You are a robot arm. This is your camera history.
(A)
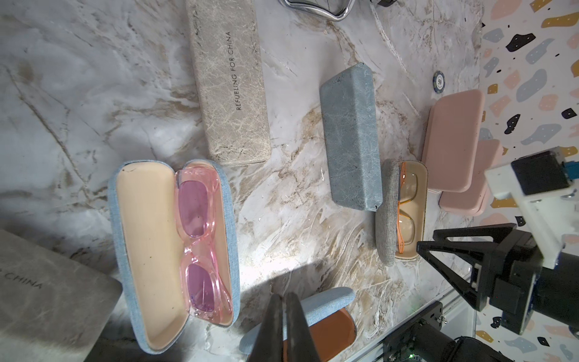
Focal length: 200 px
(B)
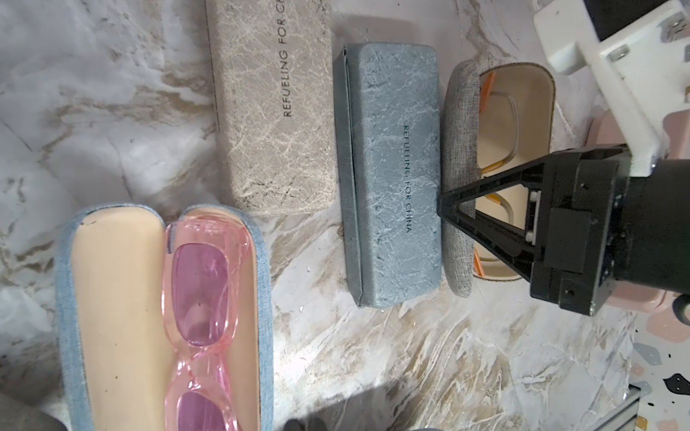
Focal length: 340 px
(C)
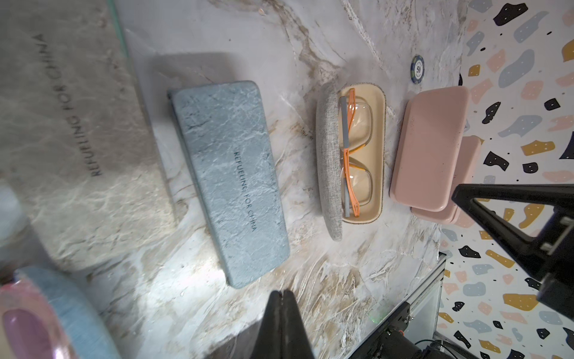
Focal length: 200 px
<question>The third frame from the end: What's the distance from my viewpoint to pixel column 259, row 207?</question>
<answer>Pixel column 259, row 207 sits about 252 mm away.</answer>
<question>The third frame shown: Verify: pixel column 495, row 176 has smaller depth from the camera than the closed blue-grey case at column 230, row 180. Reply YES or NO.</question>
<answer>NO</answer>
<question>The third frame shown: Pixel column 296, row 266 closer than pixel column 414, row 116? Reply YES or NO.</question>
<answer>YES</answer>
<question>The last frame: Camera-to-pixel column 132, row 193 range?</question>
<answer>Roughly 125 mm from the viewpoint.</answer>
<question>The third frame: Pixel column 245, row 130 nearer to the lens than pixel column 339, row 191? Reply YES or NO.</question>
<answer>YES</answer>
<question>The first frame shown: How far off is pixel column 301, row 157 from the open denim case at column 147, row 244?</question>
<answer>Roughly 193 mm.</answer>
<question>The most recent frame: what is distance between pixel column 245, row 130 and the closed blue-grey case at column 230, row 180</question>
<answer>The distance is about 38 mm.</answer>
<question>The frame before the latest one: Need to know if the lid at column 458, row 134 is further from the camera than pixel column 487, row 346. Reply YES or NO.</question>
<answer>NO</answer>
